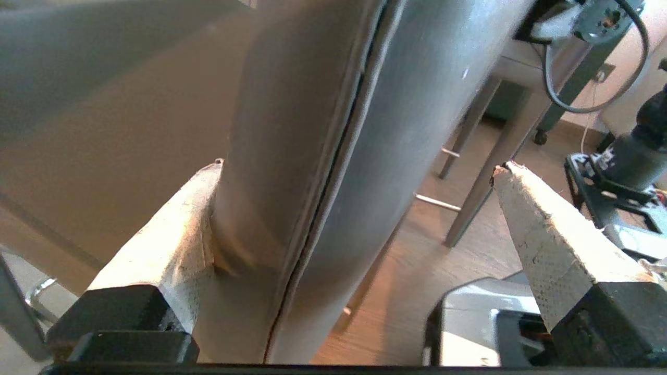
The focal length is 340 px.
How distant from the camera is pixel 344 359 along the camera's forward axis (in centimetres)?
75.3

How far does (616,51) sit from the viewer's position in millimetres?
1424

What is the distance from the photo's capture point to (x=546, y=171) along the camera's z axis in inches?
56.80
